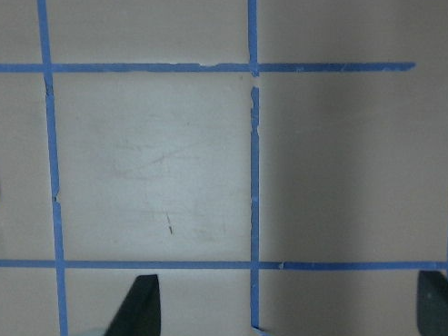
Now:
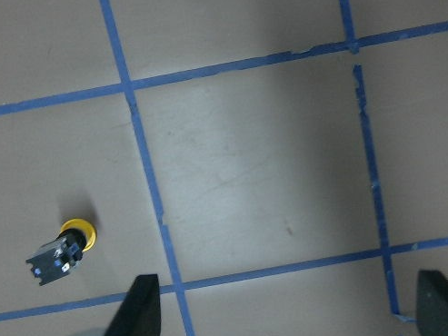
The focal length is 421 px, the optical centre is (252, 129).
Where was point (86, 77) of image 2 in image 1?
[12, 53]
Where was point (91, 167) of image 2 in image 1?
[0, 135]
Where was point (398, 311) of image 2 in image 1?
[257, 326]
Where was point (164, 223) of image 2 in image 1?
[57, 201]
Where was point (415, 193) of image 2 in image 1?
[291, 216]
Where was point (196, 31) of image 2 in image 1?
[118, 32]
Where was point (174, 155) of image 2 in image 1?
[78, 139]
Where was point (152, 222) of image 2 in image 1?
[46, 196]
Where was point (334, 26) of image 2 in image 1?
[240, 51]
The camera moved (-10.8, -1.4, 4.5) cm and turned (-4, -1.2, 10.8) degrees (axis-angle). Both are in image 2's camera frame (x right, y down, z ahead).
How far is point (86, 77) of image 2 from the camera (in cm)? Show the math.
In image 1: (12, 53)
Lens distortion: small
Without the rotation = (12, 53) rotated by (4, 1.2, -10.8) degrees = (8, 69)
Shift in x = 8 − 86 = -78 px
Pixels from centre = 8 − 252 = -244 px
Depth = (focal length × move right − pixels from centre × move ahead) ÷ shift = (421 × (-10.8) − (-244) × 4.5) ÷ (-78) = (-4546.8 − (-1098)) ÷ (-78) = -3448.8 ÷ (-78) = 44.2 cm
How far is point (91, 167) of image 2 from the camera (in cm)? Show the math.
In image 1: (0, 135)
Lens distortion: small
Without the rotation = (0, 135) rotated by (4, 1.2, -10.8) degrees = (15, 152)
Shift in x = 15 − 91 = -76 px
Pixels from centre = 15 − 252 = -237 px
Depth = (focal length × move right − pixels from centre × move ahead) ÷ shift = (421 × (-10.8) − (-237) × 4.5) ÷ (-76) = (-4546.8 − (-1066.5)) ÷ (-76) = -3480.3 ÷ (-76) = 45.8 cm
